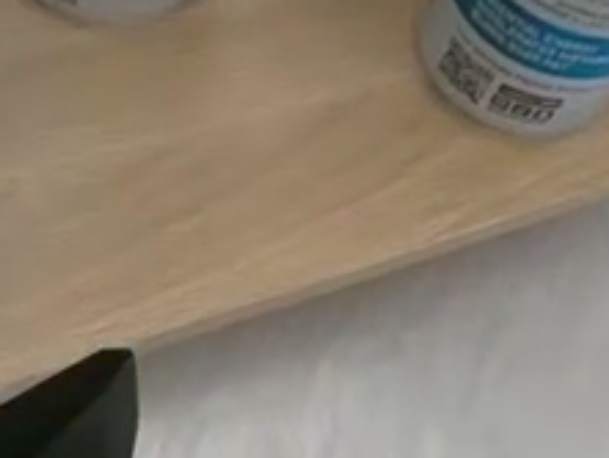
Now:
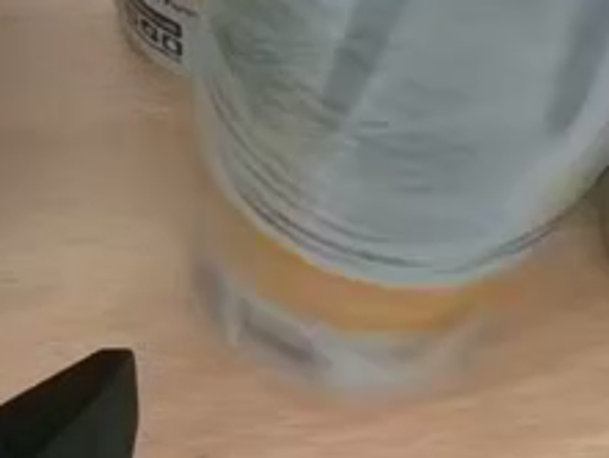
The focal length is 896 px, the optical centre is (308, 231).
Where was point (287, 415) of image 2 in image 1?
[217, 245]
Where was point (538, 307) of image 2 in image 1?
[382, 134]
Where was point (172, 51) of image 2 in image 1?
out of view
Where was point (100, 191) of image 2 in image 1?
[35, 112]
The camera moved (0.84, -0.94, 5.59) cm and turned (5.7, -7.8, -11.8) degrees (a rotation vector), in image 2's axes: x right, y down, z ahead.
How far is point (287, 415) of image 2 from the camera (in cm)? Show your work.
Match in image 1: (217, 245)
Lens distortion: small
Without the rotation = (217, 245) rotated by (-5.7, 7.8, 11.8) degrees = (328, 327)
Parallax in y = 327 - 415 = -88 px
Pixels from centre = 327 - 231 = 96 px
Depth = (focal length × move down - pixels from centre × move ahead) / parallax = (896 × (-0.94) - 96 × 5.59) / (-88) = (-842.24 - 536.64) / (-88) = -1378.88 / (-88) = 15.7 cm
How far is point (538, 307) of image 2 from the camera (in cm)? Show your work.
Match in image 1: (382, 134)
Lens distortion: small
Without the rotation = (382, 134) rotated by (-5.7, 7.8, 11.8) degrees = (515, 252)
Parallax in y = 252 - 307 = -55 px
Pixels from centre = 252 - 231 = 21 px
Depth = (focal length × move down - pixels from centre × move ahead) / parallax = (896 × (-0.94) - 21 × 5.59) / (-55) = (-842.24 - 117.39) / (-55) = -959.63 / (-55) = 17.4 cm
